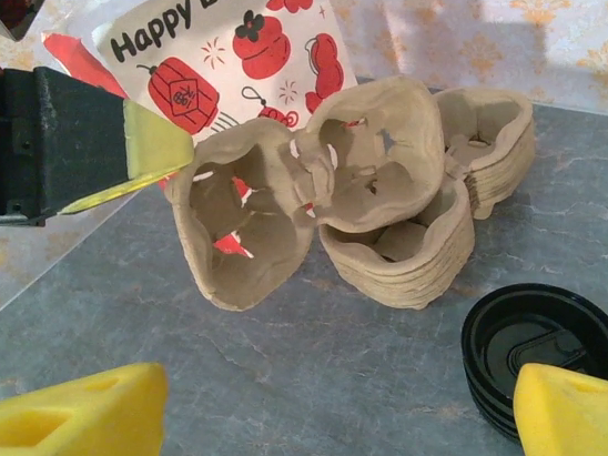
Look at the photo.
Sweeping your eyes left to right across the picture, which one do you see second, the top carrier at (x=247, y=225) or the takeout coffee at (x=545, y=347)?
The takeout coffee
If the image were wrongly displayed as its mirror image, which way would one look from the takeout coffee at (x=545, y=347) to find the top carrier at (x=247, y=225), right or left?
Right
